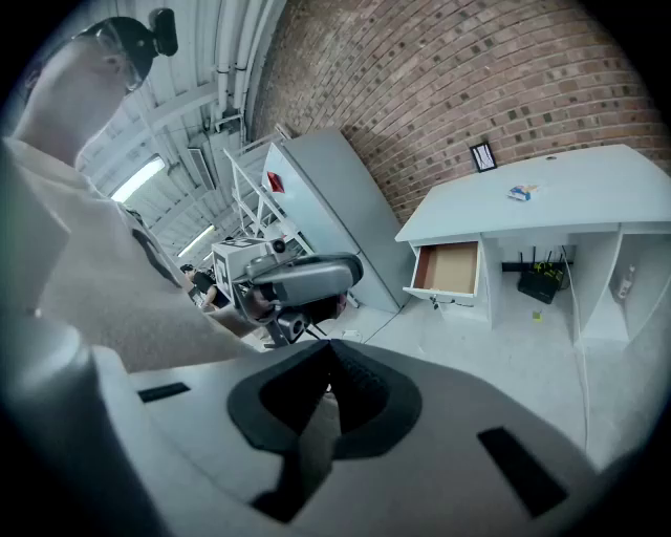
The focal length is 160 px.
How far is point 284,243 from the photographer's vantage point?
21.0cm

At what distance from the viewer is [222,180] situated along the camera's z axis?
2327mm

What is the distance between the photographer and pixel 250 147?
1.187 m

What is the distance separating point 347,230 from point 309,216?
0.294 m

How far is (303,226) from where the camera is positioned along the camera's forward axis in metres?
1.251

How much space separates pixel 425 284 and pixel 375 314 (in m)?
0.782

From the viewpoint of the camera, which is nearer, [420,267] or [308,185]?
[420,267]

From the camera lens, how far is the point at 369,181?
1110 millimetres

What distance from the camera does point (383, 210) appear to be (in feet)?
3.843

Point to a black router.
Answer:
[540,281]

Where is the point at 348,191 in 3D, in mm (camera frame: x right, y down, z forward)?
(105, -483, 1008)

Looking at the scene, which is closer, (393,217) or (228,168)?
(393,217)

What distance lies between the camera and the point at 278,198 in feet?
3.869

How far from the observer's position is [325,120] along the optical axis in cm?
103.3

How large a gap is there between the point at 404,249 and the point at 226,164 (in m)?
2.811

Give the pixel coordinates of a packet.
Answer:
(522, 191)

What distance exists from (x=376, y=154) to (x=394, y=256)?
79.3cm

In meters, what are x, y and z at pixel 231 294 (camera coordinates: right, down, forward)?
(-0.119, 0.036, 0.166)

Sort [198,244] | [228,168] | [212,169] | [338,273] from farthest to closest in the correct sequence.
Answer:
[198,244]
[228,168]
[212,169]
[338,273]
